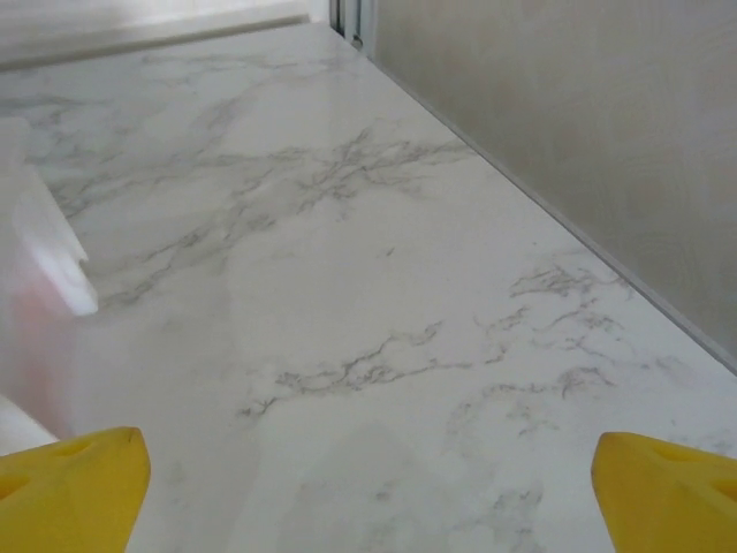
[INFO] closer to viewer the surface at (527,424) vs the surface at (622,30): The surface at (527,424).
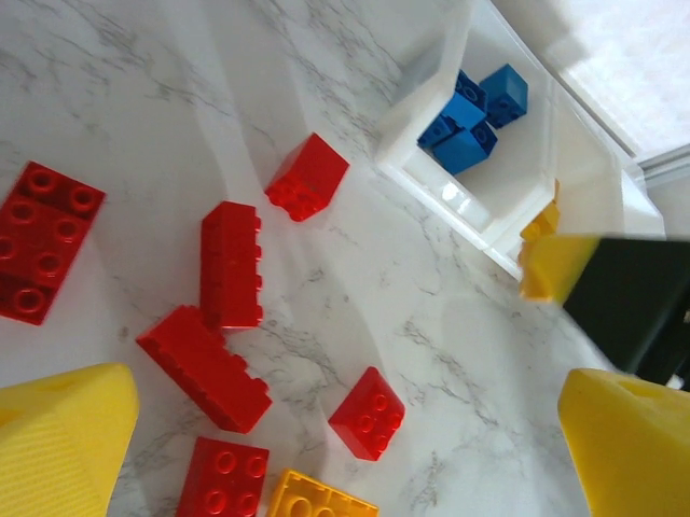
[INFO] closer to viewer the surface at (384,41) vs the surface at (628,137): The surface at (384,41).
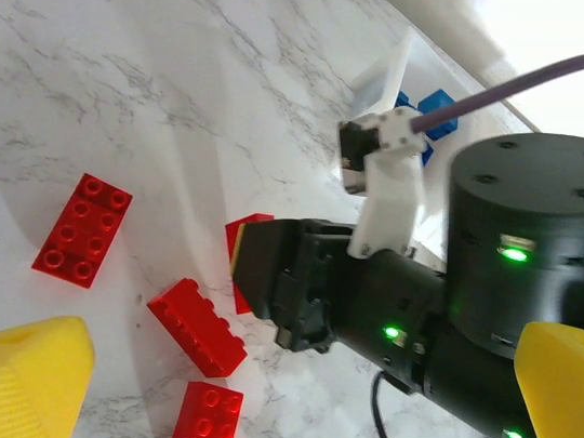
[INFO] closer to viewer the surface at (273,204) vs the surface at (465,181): The surface at (465,181).
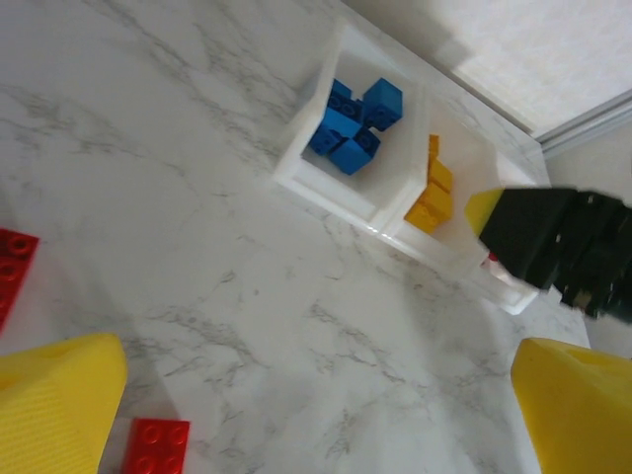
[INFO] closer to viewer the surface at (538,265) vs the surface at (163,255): The surface at (538,265).
